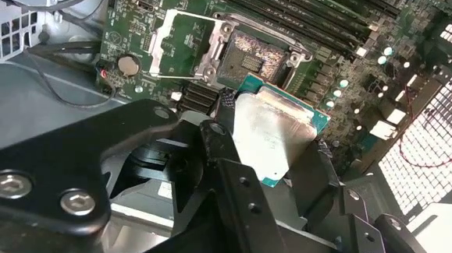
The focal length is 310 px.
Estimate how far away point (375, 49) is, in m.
0.297
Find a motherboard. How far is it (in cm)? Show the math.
Location: (332, 33)
Endpoints: (105, 68), (426, 68)
Size in the image = 426 − 105 = 321 px
Real size ≈ 31.7 cm
Depth = focal length × real size ÷ size in the image = 310 × 31.7 ÷ 321 = 30.6 cm
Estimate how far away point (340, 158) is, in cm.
37.4
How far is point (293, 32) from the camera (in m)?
0.289
